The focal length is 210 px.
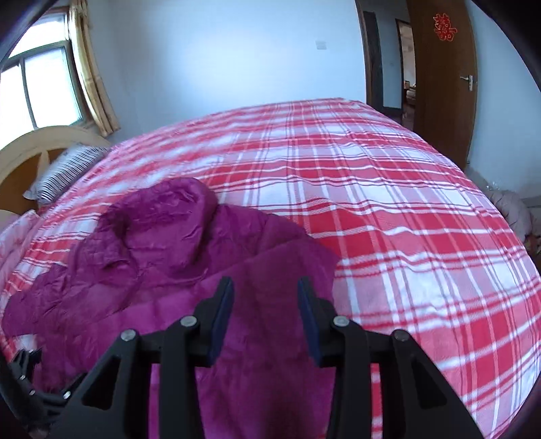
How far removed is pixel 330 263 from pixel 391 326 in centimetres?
8.4

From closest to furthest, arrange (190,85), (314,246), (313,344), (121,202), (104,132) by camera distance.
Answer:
(313,344) < (314,246) < (121,202) < (104,132) < (190,85)

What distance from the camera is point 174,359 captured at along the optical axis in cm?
5.4

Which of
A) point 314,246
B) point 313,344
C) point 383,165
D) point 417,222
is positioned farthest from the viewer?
point 383,165

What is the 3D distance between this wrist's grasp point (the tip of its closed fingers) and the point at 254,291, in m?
0.047

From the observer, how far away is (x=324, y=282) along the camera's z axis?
0.163 m

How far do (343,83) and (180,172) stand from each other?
196.0cm

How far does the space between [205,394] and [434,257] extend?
0.266 metres

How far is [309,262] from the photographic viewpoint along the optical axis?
0.592 feet

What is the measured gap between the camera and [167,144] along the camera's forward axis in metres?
0.710

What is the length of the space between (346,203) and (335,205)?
0.056 ft

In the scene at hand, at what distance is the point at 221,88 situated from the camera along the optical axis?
64.44 inches

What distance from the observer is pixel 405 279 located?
0.560 feet

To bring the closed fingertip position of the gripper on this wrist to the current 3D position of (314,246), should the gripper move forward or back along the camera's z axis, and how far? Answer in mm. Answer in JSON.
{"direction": "forward", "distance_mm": 65}

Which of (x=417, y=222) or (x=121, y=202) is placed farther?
(x=121, y=202)

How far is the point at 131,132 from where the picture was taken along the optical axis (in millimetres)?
1780

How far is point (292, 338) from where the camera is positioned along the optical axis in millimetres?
138

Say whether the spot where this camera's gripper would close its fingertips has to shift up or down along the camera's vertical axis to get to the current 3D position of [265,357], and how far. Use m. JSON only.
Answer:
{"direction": "down", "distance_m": 0.057}

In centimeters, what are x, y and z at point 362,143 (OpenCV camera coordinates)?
(23.5, -20.8, 42.4)

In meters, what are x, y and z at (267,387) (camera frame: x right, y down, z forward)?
(0.002, 0.111, 0.115)

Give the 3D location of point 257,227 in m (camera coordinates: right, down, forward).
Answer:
(-0.008, -0.004, 0.243)

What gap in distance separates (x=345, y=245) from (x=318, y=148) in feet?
0.945

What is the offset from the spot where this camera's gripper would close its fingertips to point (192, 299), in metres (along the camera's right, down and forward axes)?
(-0.068, 0.028, 0.049)

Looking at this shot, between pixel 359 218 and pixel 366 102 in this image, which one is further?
pixel 366 102

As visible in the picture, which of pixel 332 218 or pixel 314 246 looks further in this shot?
pixel 332 218

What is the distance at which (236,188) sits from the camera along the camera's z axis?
347 millimetres

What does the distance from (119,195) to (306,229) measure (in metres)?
0.499
